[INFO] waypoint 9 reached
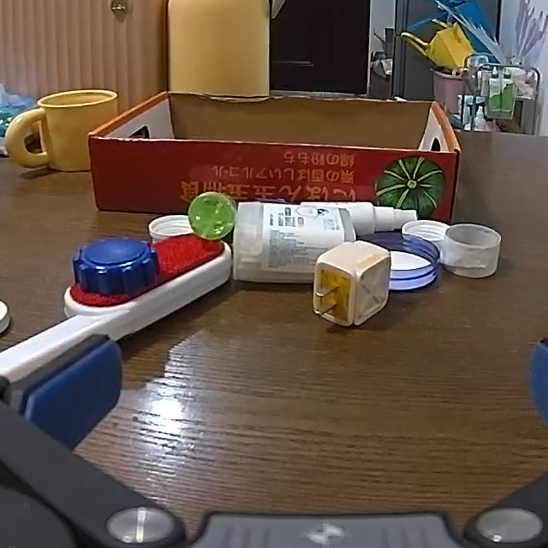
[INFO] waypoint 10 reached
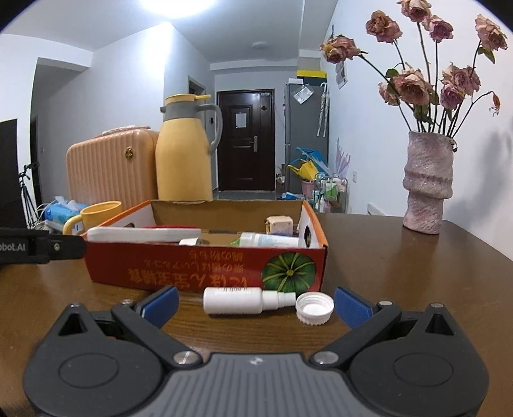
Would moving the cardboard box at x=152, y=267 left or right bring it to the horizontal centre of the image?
right
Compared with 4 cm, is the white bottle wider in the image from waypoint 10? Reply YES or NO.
NO
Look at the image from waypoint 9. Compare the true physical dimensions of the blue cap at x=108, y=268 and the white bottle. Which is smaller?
the blue cap
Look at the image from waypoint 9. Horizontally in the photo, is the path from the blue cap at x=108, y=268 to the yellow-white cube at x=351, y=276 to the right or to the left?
right
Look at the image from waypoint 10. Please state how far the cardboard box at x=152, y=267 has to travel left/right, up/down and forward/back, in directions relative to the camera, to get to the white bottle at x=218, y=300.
right 8 cm, down 3 cm and back 3 cm
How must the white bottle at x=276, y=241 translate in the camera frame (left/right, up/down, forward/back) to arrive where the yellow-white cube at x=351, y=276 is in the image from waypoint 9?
right 5 cm, down 2 cm and back 4 cm
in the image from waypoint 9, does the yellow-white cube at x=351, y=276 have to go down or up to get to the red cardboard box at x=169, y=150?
up
